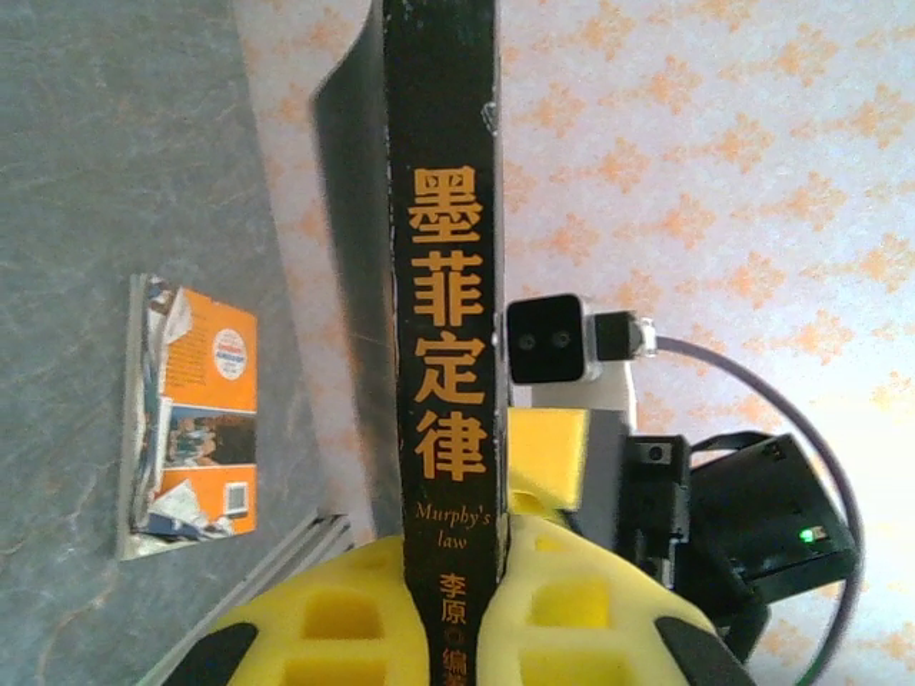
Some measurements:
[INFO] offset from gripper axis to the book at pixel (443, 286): Left by 0 centimetres, up by 5 centimetres.
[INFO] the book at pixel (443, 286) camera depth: 7 centimetres.
